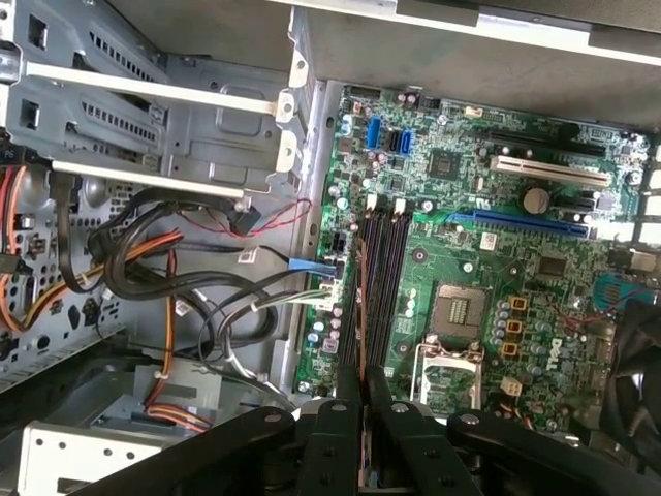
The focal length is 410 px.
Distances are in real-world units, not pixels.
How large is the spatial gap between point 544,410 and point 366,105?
0.281 meters

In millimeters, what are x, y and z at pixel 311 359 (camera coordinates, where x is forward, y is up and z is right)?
(324, -85, -16)

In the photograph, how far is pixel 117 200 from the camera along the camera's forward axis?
303 mm

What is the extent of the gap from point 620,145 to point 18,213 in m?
0.402

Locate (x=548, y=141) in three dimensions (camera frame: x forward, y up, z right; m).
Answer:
(0.304, 0.083, 0.163)

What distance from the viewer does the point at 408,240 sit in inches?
12.44

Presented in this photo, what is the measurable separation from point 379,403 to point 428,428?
0.022 meters

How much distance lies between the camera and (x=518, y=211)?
316 millimetres

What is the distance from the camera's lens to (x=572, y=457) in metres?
0.089

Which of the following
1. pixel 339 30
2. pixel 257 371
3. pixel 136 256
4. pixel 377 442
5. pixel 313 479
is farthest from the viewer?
pixel 257 371

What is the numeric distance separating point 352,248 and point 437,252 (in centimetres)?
6.6

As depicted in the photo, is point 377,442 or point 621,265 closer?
point 377,442

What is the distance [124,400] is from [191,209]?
0.462 feet

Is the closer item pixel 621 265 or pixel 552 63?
pixel 552 63

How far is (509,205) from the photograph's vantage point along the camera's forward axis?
31.5cm

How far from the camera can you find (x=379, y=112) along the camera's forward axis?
12.03 inches

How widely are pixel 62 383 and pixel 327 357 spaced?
178mm

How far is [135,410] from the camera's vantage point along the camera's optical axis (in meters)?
0.330

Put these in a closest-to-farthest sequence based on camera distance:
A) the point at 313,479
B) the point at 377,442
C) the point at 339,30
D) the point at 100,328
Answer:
the point at 313,479
the point at 377,442
the point at 339,30
the point at 100,328

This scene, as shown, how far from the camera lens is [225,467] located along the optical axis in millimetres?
90

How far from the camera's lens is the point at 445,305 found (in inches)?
12.52

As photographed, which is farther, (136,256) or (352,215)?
(352,215)

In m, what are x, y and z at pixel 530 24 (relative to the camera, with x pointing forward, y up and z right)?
(0.156, 0.088, 0.077)
